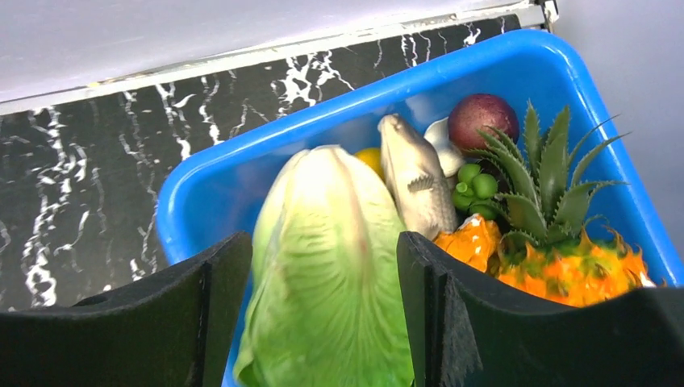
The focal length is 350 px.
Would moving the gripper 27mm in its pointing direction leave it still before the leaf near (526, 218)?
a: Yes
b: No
a: Yes

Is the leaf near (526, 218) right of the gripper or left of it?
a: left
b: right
b: right

